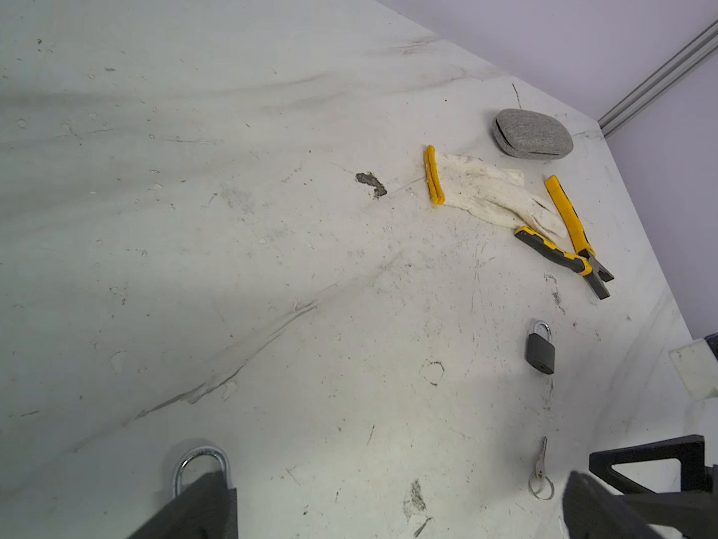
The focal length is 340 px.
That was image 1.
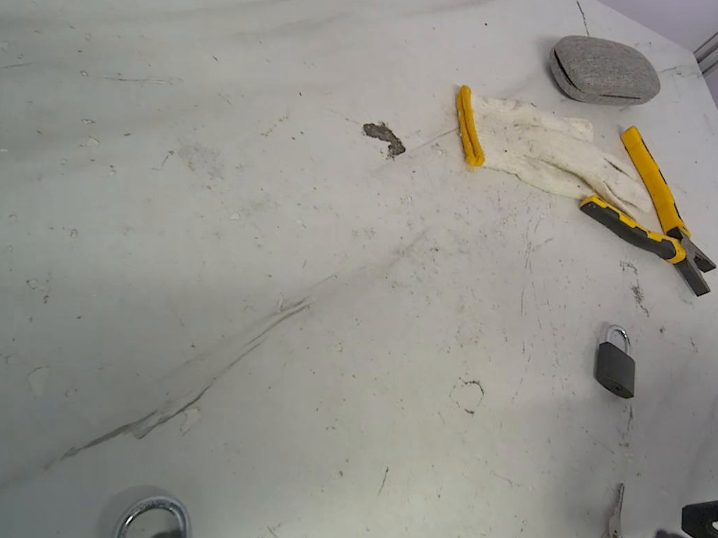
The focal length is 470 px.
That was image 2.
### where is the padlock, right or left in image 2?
Left

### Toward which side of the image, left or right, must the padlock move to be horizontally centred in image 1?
Right

